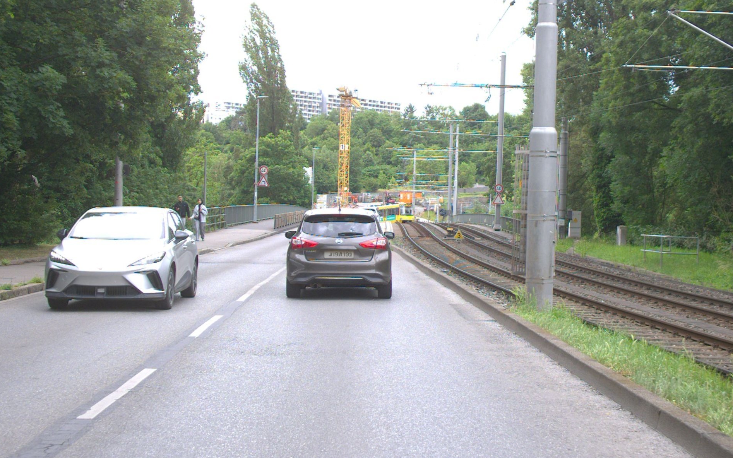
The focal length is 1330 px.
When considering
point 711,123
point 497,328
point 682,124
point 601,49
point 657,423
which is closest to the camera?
point 657,423

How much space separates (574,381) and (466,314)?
22.8 ft

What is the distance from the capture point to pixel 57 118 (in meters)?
30.2

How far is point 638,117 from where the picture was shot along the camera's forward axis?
58832 millimetres

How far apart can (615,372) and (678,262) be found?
1202 inches

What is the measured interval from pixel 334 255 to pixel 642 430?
12.2 metres

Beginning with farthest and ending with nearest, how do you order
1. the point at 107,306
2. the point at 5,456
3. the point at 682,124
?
the point at 682,124
the point at 107,306
the point at 5,456

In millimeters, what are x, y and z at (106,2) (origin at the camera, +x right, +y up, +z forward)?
(-6299, 5451, 32109)

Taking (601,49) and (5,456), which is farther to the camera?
(601,49)

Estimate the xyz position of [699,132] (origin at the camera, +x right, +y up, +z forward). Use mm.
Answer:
(12185, 3491, 48454)

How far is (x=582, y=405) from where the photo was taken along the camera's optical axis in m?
10.3

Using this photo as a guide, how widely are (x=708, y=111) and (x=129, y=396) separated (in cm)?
4164

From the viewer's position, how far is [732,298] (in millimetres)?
30393

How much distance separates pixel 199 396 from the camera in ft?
34.8

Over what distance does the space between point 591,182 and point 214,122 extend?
21043 millimetres

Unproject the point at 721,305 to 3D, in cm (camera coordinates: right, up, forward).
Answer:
(791, -168, 2952)

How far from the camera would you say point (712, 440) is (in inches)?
318

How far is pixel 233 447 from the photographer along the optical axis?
334 inches

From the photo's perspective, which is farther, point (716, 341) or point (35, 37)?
point (35, 37)

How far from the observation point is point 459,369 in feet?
41.1

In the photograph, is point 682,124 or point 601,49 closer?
point 682,124

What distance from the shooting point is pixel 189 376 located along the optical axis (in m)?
11.8

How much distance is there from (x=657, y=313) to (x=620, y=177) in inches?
1538
